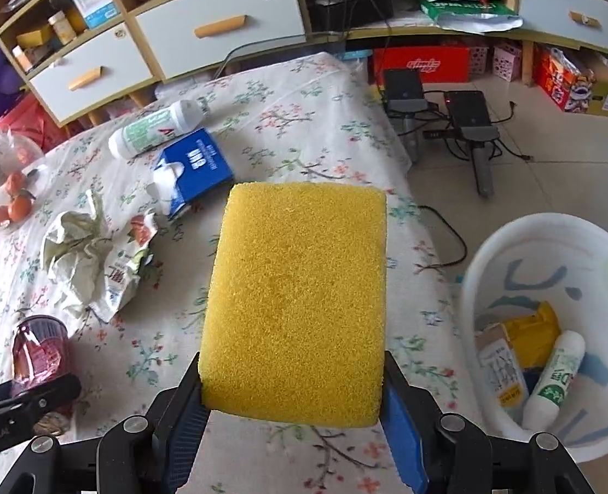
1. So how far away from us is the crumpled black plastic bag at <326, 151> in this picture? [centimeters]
can't see any crumpled black plastic bag
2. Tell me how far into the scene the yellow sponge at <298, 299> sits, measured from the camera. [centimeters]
10.4
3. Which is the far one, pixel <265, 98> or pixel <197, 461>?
pixel <265, 98>
